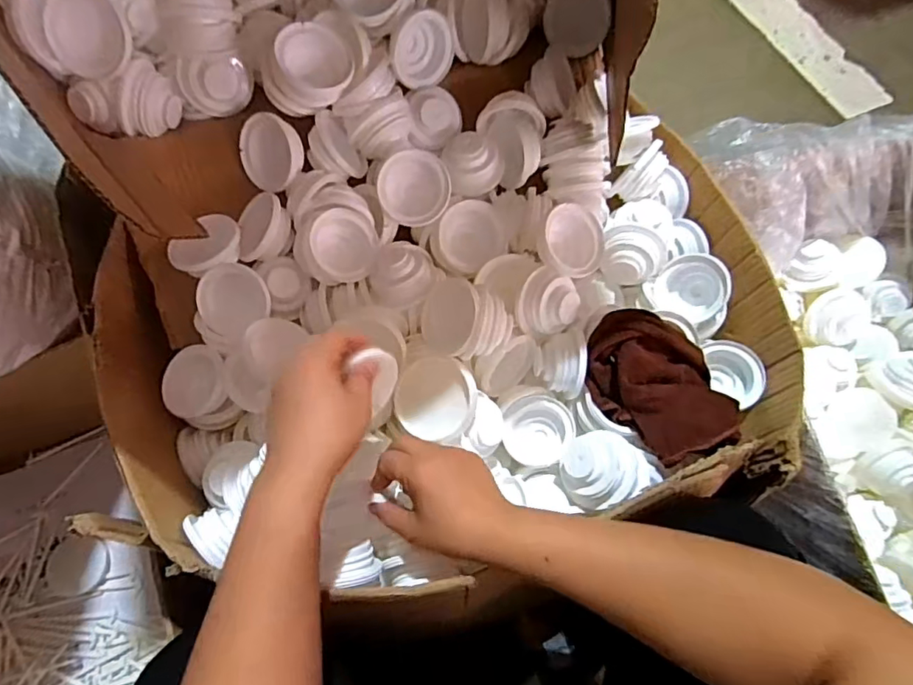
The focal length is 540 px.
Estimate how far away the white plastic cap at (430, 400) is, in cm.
51.9
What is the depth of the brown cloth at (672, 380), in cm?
52.4
